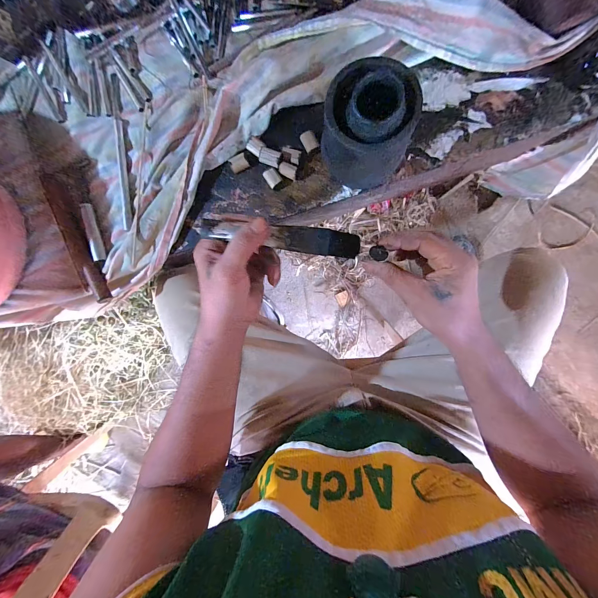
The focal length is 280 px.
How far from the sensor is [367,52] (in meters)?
0.38

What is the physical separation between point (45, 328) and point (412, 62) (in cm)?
105.3

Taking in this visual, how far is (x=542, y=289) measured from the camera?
39.0 cm

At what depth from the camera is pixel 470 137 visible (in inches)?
14.83

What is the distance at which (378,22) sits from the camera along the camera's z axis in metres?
0.36

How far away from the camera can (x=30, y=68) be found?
1.405 ft

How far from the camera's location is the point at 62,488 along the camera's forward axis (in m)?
0.98

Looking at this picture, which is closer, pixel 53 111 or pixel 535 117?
pixel 535 117

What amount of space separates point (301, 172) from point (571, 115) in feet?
1.18

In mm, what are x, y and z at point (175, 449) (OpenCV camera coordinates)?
(-135, 164, 304)

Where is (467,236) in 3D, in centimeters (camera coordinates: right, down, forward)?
(52.0, -19.1, 85.7)

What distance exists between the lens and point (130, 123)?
1.392 ft

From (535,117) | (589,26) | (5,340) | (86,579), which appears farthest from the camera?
(5,340)

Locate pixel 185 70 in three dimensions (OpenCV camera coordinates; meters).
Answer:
(-0.169, -0.341, 0.414)

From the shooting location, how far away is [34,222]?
43.9cm

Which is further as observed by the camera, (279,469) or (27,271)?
(27,271)

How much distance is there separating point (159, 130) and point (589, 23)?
21.34 inches

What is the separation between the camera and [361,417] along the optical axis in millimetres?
416

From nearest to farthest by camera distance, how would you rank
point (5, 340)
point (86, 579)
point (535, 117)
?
1. point (86, 579)
2. point (535, 117)
3. point (5, 340)

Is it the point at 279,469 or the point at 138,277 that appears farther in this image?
the point at 138,277

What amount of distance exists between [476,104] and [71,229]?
2.022 ft

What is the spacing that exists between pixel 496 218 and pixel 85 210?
0.99 meters

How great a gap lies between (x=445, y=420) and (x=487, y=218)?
0.69 meters
